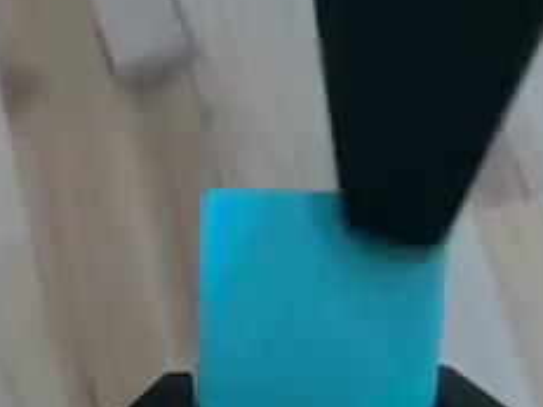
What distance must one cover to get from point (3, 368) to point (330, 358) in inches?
8.09

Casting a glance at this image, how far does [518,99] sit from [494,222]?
0.060 m

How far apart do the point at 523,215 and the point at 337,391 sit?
25.8 centimetres

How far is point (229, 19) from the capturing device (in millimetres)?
334

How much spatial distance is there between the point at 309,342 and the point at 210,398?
0.045ft

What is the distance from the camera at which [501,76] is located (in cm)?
8.2

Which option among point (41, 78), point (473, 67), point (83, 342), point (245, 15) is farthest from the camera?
point (245, 15)

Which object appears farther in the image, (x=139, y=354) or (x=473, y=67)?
(x=139, y=354)

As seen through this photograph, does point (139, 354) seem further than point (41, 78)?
No

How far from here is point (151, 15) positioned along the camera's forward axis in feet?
1.023

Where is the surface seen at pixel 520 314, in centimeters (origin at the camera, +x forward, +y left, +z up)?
(31.4, -10.0, -4.5)

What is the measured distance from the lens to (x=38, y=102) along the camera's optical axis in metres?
0.303

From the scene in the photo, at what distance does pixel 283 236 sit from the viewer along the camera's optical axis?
0.304 feet

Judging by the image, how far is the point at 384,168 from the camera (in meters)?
0.087

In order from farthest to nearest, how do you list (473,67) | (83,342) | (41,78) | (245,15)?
(245,15) > (41,78) > (83,342) > (473,67)

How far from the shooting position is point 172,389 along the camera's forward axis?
0.318ft

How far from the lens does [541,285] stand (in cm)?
32.0

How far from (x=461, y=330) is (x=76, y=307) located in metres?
0.151

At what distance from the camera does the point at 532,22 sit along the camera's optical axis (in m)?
0.081

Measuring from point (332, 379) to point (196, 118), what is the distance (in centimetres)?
23.3

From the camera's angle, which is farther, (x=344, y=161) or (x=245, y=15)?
(x=245, y=15)

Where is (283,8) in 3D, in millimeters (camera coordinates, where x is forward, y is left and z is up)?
(342, -4, 84)

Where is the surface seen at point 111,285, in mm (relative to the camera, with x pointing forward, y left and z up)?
(283, 61, -31)
